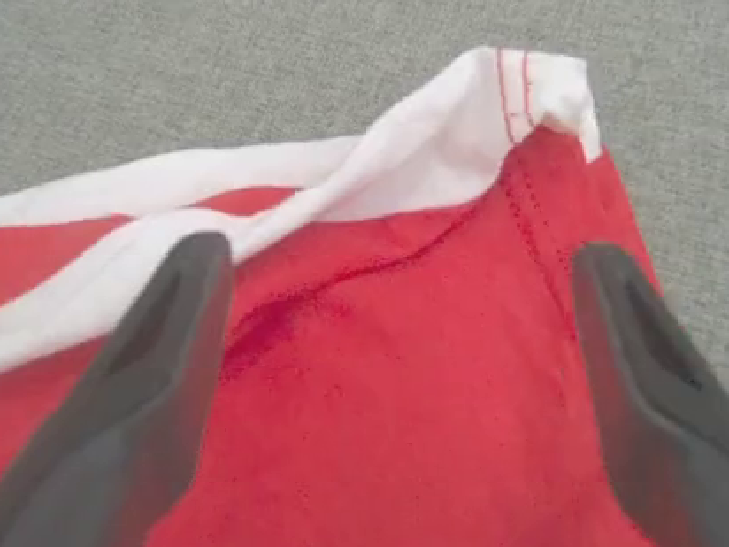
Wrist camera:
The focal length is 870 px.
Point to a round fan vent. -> There isn't a round fan vent in this view.
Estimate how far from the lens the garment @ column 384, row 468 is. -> Around 16.1 centimetres.
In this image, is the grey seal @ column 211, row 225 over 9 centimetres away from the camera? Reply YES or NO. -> I'd need a view that shows the grey seal, and this one doesn't.
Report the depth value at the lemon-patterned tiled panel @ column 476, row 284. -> I can't see the lemon-patterned tiled panel here.
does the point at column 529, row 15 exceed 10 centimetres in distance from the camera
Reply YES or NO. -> YES.
